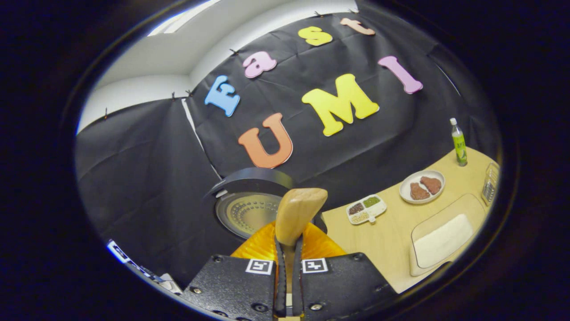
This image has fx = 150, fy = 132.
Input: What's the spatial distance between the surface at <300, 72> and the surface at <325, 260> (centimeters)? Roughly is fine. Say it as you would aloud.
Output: Ninety centimetres
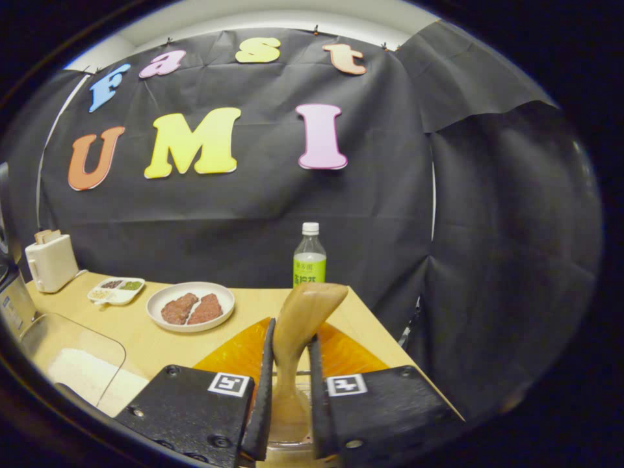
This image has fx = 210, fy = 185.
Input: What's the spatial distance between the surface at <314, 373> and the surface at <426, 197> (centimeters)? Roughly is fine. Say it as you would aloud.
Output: Eighty-two centimetres
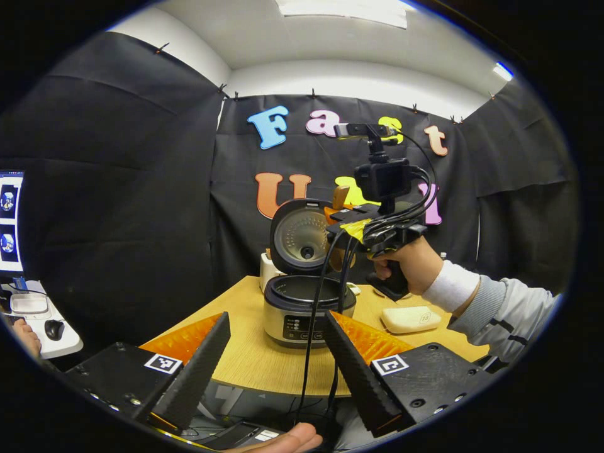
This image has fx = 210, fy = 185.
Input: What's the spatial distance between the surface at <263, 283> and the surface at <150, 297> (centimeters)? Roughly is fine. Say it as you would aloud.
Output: Fifty-five centimetres
